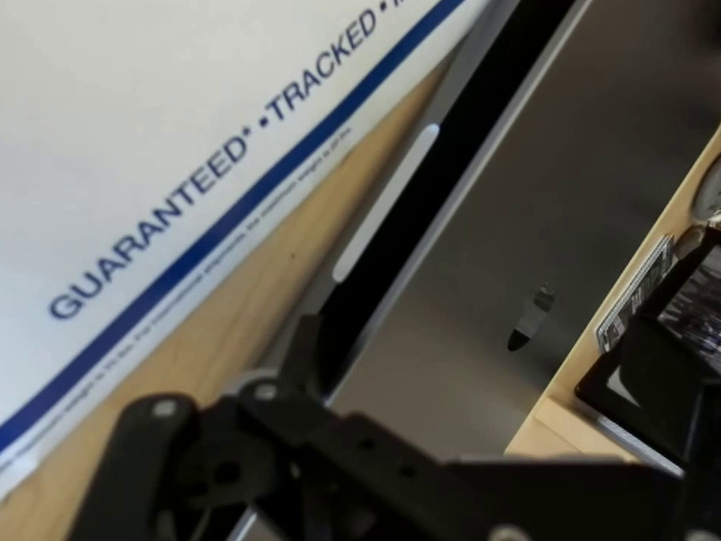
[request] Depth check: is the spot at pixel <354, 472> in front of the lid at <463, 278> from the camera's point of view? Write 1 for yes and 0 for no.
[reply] 1
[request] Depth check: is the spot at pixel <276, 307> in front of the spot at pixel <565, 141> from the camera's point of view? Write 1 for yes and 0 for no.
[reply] 1
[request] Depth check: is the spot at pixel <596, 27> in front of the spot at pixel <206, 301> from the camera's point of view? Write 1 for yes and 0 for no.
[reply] 0
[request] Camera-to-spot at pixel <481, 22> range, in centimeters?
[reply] 16.2 cm
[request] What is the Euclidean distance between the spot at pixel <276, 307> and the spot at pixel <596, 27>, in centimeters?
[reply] 13.6 cm
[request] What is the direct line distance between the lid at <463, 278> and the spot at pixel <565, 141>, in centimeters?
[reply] 6.4 cm
